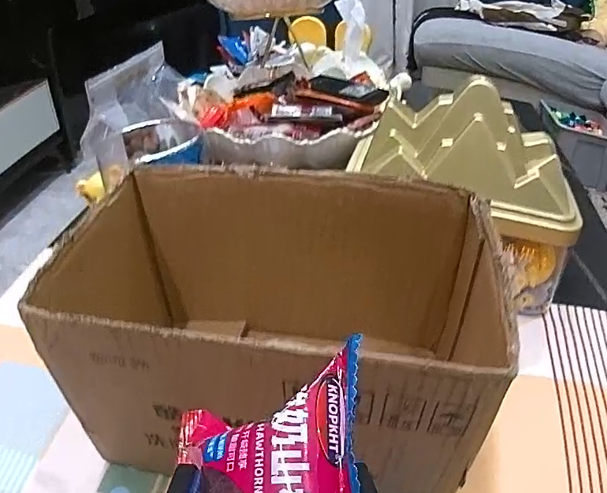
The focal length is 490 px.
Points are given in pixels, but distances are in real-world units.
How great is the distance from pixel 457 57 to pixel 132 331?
6.005ft

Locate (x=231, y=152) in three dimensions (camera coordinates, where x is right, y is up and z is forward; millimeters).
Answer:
(-72, 98, 492)

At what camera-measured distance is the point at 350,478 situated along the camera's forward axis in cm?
8.5

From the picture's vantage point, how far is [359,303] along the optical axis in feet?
1.160

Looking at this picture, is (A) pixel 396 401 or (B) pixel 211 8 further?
(B) pixel 211 8

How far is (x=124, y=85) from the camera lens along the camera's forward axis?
0.580 metres

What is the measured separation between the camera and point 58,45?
153.6cm

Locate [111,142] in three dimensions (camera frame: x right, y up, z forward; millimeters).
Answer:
(-180, 107, 437)

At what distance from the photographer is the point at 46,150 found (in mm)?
1601

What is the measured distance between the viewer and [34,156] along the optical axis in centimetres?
152.9

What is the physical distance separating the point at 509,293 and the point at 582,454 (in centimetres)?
19.1

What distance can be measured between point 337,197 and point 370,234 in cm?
3.4

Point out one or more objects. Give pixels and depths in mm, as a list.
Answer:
- box (264, 372): 194 mm
- pink bag (292, 490): 87 mm

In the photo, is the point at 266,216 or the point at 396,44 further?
the point at 396,44

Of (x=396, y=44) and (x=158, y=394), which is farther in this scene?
(x=396, y=44)

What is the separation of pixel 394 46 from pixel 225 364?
8.403 ft

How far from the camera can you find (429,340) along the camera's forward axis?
1.179 ft

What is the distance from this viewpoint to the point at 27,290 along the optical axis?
0.218 m
